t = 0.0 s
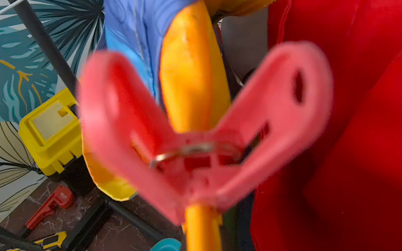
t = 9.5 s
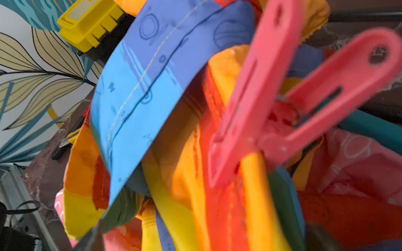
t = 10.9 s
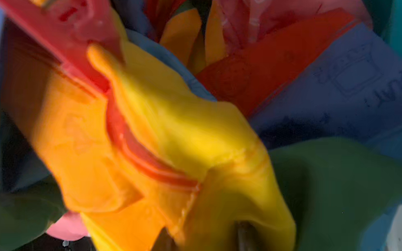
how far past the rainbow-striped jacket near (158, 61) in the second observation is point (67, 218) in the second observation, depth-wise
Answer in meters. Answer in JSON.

{"result_m": 0.094}

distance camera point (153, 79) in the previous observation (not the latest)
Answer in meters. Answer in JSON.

{"result_m": 0.142}

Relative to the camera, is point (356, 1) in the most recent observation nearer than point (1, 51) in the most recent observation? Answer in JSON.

{"result": false}

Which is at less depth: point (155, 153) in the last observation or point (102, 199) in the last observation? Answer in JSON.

{"result": "point (155, 153) in the last observation"}

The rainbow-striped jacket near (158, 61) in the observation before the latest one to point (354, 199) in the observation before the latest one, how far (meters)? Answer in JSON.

{"result_m": 0.177}

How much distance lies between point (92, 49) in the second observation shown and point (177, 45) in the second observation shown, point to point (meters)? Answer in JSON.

{"result_m": 0.511}

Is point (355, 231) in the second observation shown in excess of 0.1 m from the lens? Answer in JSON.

{"result": true}

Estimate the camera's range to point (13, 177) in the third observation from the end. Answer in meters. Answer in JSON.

{"result_m": 0.770}

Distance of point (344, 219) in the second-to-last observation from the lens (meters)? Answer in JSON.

{"result_m": 0.206}

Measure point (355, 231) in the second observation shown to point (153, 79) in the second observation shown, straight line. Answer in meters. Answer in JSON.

{"result_m": 0.170}

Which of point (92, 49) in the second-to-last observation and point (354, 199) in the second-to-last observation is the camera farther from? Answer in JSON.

{"result": "point (92, 49) in the second-to-last observation"}

